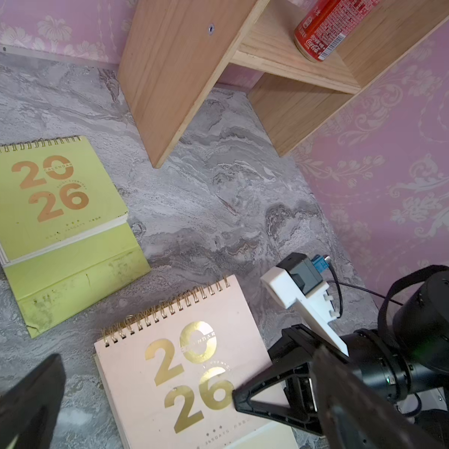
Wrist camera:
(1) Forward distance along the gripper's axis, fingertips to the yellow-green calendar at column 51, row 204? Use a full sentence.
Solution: Measured along the approach axis, the fingertips are short of the yellow-green calendar at column 51, row 204 by 22.6 centimeters.
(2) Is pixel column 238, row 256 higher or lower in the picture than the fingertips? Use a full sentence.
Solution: In the picture, pixel column 238, row 256 appears higher than the fingertips.
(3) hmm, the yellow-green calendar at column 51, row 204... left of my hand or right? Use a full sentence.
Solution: To line up with the yellow-green calendar at column 51, row 204, the gripper must shift left.
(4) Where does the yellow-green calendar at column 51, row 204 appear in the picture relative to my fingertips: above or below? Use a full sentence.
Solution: The yellow-green calendar at column 51, row 204 appears above the fingertips in the picture.
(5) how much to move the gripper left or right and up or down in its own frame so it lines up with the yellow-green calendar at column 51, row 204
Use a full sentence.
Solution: Move the gripper 17.2 centimeters to the left and 3.7 centimeters down.
